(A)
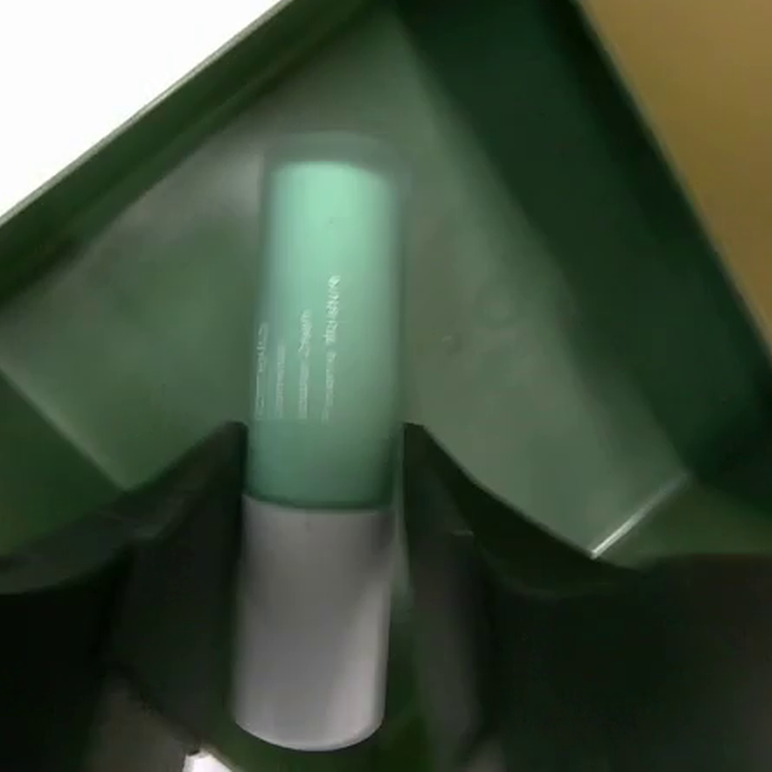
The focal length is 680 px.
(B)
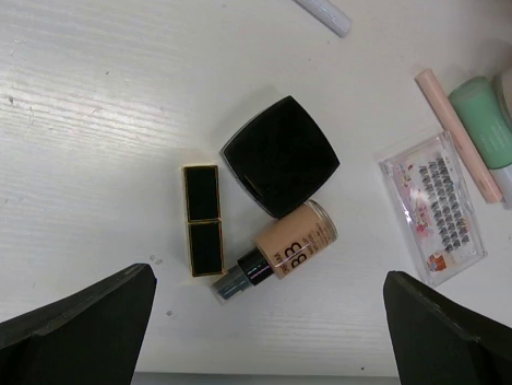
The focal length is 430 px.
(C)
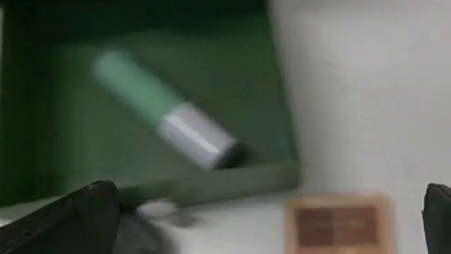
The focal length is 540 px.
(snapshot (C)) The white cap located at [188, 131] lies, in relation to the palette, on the left side of it in the image.
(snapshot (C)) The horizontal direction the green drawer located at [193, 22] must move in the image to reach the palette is right.
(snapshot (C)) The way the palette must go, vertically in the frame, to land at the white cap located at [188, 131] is up.
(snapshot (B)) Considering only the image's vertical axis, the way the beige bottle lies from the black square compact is down.
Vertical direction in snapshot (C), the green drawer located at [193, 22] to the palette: down.
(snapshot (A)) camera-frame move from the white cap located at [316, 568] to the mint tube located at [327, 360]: 0.2 centimetres right, 3.8 centimetres up and 0.0 centimetres back
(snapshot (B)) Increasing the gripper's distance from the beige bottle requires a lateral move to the left.
